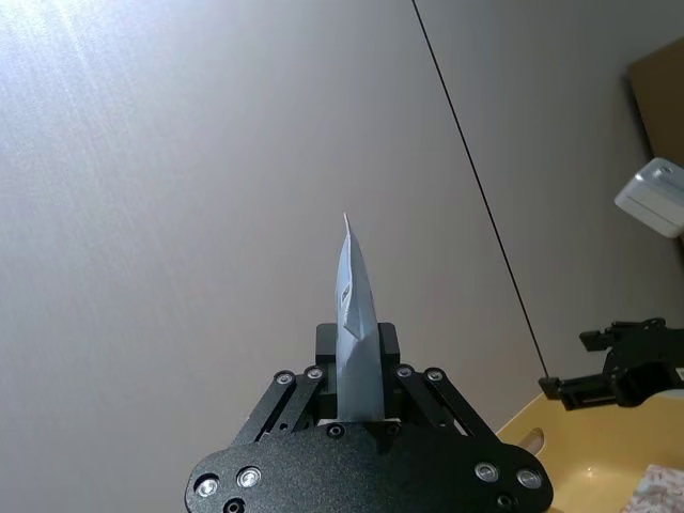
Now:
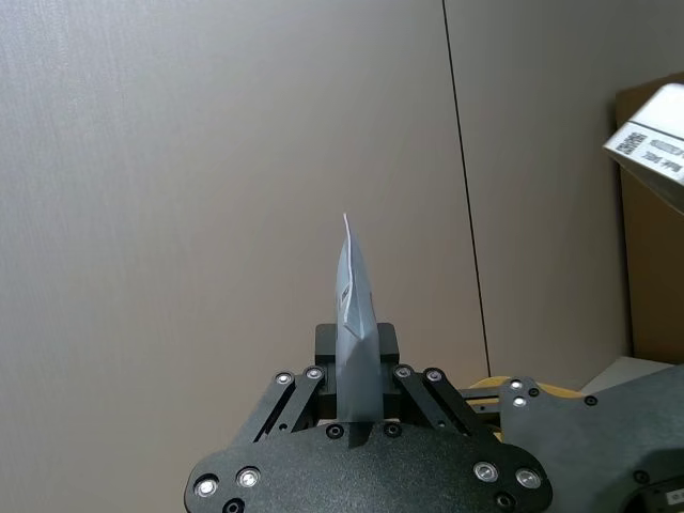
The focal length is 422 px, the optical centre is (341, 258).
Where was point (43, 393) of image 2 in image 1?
[137, 491]
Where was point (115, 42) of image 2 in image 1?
[139, 171]
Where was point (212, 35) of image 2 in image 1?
[218, 139]
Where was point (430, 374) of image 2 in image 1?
on the gripper
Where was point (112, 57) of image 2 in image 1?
[139, 185]
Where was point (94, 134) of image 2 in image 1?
[136, 255]
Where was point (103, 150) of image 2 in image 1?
[146, 267]
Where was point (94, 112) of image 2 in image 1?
[133, 237]
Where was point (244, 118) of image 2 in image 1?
[260, 203]
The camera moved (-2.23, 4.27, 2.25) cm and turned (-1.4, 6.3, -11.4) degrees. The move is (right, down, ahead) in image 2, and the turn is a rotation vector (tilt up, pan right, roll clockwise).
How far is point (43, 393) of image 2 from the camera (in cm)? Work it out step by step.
Match in image 1: (137, 491)
Lens distortion: small
Without the rotation = (137, 491) rotated by (1.4, -6.3, 11.4) degrees = (35, 441)
Disparity in y = 441 - 393 = 48 px
Pixels from centre = 441 - 258 = 183 px
Depth = (focal length * move down - pixels from centre * move ahead) / disparity = (422 * 4.27 - 183 * 2.25) / 48 = (1801.94 - 411.75) / 48 = 1390.19 / 48 = 29.0 cm
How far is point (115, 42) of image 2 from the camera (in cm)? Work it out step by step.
Match in image 1: (139, 171)
Lens distortion: small
Without the rotation = (139, 171) rotated by (1.4, -6.3, 11.4) degrees = (102, 109)
Disparity in y = 109 - 42 = 67 px
Pixels from centre = 109 - 258 = -149 px
Depth = (focal length * move down - pixels from centre * move ahead) / disparity = (422 * 4.27 - (-149) * 2.25) / 67 = (1801.94 - (-335.25)) / 67 = 2137.19 / 67 = 31.9 cm
